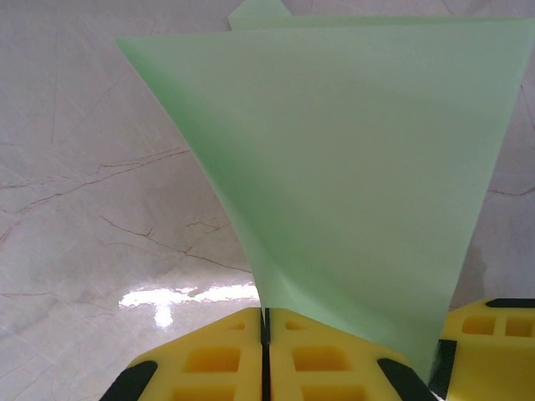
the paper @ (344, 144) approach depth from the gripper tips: 42 millimetres
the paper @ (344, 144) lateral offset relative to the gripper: Right by 28 millimetres
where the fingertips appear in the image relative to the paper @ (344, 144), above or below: Below
